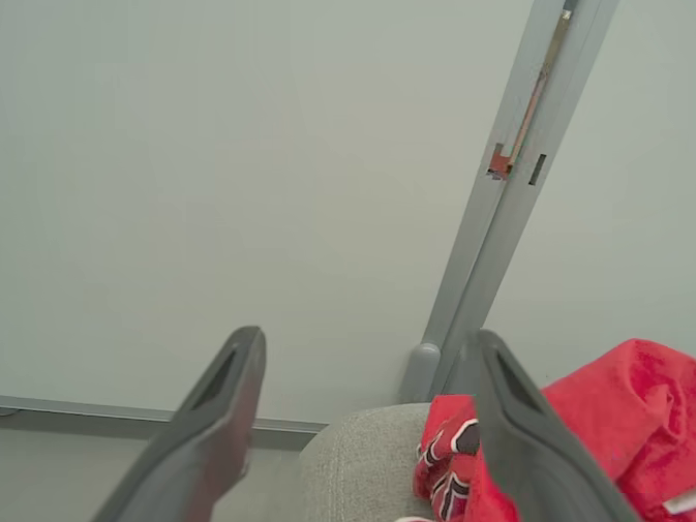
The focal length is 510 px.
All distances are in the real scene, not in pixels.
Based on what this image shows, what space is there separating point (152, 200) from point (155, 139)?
0.066 metres

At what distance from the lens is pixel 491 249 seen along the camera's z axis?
620 mm

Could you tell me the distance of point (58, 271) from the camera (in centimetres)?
57.8

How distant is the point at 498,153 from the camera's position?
57.1 centimetres

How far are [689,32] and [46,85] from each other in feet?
2.106

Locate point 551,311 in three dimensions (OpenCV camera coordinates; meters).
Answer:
(0.269, 0.068, 0.666)

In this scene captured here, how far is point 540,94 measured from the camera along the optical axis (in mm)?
550

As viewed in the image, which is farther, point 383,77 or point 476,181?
point 476,181

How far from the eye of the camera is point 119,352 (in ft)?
2.077

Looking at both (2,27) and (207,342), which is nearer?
(2,27)

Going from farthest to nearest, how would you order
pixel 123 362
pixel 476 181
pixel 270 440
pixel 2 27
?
pixel 270 440
pixel 123 362
pixel 476 181
pixel 2 27

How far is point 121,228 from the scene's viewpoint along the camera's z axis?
563mm

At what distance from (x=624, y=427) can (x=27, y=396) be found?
0.713m

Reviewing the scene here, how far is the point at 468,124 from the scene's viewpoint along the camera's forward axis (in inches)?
21.78

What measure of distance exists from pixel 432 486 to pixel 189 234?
0.407 m

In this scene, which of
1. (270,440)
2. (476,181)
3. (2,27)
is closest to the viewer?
(2,27)

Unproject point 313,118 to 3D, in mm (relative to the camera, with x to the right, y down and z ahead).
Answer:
(-35, -145, 534)

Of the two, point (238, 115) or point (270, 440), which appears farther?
point (270, 440)

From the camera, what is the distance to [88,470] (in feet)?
2.149

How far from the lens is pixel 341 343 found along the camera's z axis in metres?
0.659

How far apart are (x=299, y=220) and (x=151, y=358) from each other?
0.879ft

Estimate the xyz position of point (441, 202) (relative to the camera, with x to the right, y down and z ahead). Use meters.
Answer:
(0.106, -0.066, 0.588)

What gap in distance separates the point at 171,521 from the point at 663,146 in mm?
658
